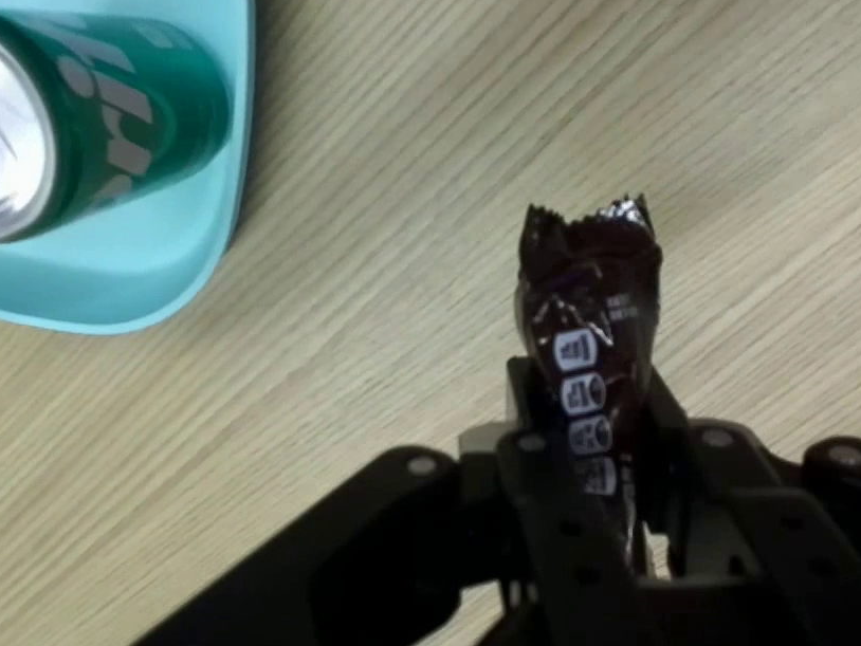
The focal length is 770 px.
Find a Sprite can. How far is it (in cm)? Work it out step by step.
Pixel: (26, 115)
Edges: (24, 237), (39, 12)
Size in pixels = √((39 − 24)² + (237 − 12)²) = 225 px
Real size ≈ 5.6 cm
Distance = focal length × real size / size in pixels = 770 × 5.6 / 225 = 19.2 cm
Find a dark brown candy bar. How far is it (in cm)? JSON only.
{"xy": [590, 258], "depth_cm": 14.4}
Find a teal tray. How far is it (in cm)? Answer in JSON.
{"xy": [107, 274], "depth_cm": 30.9}
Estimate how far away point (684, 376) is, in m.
0.288
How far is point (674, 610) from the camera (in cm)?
9.0
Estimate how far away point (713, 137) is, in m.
0.257
